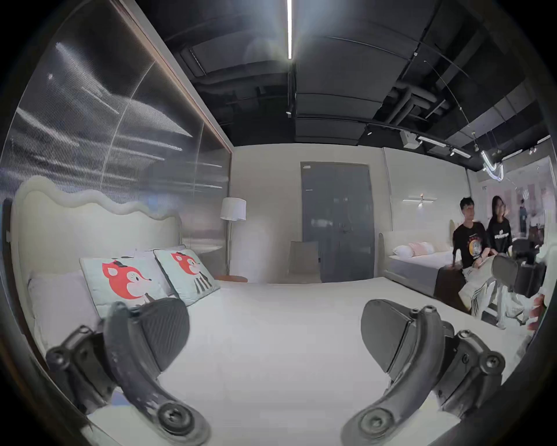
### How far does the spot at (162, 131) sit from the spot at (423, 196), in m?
4.68

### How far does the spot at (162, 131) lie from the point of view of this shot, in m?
1.17

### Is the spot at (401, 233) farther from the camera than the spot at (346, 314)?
yes

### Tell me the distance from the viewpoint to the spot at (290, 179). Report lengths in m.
3.02

